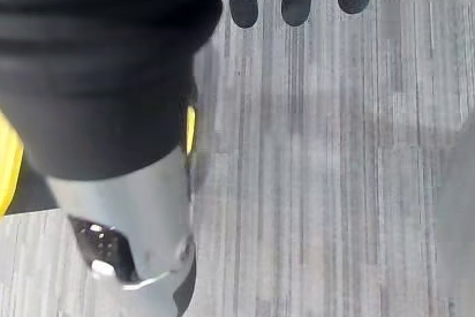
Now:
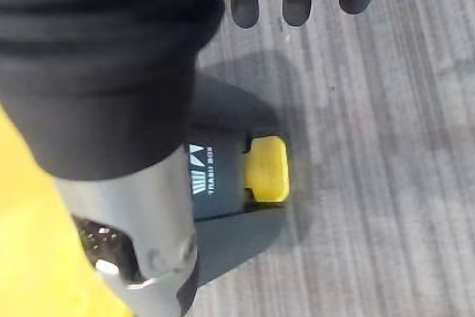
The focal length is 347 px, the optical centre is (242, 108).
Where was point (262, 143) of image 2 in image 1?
hidden
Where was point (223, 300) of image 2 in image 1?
hidden
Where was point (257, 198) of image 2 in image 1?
hidden
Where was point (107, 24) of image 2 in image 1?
on the gripper
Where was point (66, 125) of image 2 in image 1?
on the gripper
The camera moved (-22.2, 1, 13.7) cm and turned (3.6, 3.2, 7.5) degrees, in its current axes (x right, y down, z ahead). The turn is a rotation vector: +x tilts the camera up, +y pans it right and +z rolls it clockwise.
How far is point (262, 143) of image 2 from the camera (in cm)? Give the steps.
In image 1: hidden, so can't triangulate
Depth by eye ≈ 60.3 cm
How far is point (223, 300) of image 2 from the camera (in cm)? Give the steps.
In image 1: hidden, so can't triangulate
Depth by eye ≈ 67.8 cm
